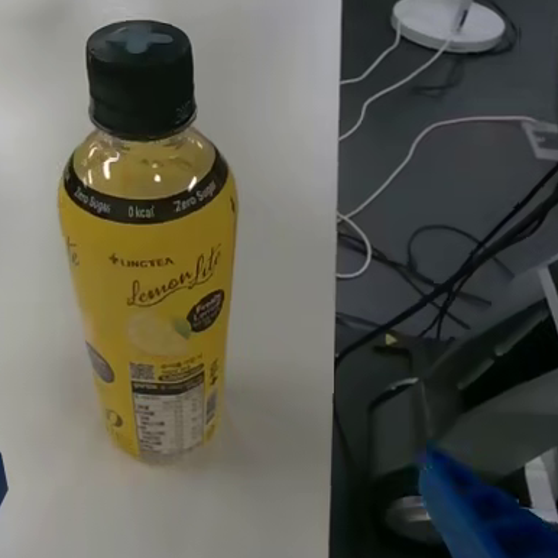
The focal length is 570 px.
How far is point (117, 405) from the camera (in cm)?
25.6
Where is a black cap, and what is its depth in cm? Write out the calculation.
Pixel: (139, 77)
Opposite edges: (137, 20), (144, 141)
Span in the image = √((144 − 137)² + (141 − 20)²) = 121 px
True span ≈ 3.5 cm
Distance = focal length × true span / span in the image = 570 × 3.5 / 121 = 16.5 cm
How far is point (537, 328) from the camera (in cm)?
60.1
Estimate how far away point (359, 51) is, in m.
2.233
